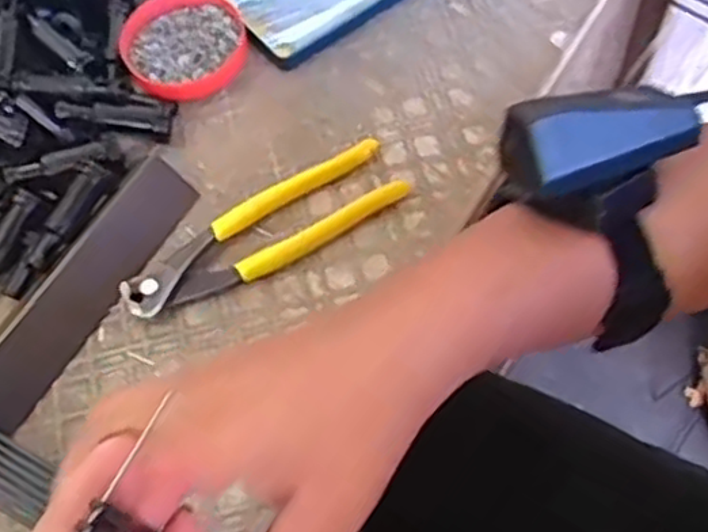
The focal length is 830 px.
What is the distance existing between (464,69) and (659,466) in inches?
12.10

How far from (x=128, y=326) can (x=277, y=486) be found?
223 mm

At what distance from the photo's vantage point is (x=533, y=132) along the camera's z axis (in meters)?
0.29

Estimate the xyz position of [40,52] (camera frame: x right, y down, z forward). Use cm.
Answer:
(-19.7, -13.4, 52.9)

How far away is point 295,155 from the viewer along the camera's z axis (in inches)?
19.86

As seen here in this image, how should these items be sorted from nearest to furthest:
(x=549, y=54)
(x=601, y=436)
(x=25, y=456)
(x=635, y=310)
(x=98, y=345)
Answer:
1. (x=635, y=310)
2. (x=25, y=456)
3. (x=98, y=345)
4. (x=549, y=54)
5. (x=601, y=436)

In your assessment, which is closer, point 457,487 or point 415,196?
point 415,196

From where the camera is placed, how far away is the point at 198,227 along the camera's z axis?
1.582 ft

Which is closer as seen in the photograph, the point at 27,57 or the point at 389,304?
the point at 389,304

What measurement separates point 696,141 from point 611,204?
0.130 feet

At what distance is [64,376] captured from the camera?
447 mm

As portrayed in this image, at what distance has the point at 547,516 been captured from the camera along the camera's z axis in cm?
60.1

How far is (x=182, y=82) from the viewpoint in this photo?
527mm

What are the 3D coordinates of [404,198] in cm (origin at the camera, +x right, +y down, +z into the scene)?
(2.9, -3.9, 48.1)

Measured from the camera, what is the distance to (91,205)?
0.47 meters

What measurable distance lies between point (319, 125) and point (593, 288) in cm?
25.1

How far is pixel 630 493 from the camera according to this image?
57.5 centimetres

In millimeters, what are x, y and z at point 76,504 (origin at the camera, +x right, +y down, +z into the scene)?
(-68, 58, 203)

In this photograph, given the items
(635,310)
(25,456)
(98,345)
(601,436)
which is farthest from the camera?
(601,436)

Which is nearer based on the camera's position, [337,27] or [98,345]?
[98,345]

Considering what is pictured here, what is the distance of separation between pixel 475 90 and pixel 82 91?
0.780 ft

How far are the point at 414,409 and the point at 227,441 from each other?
0.203ft

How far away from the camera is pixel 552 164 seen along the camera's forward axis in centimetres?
29.2
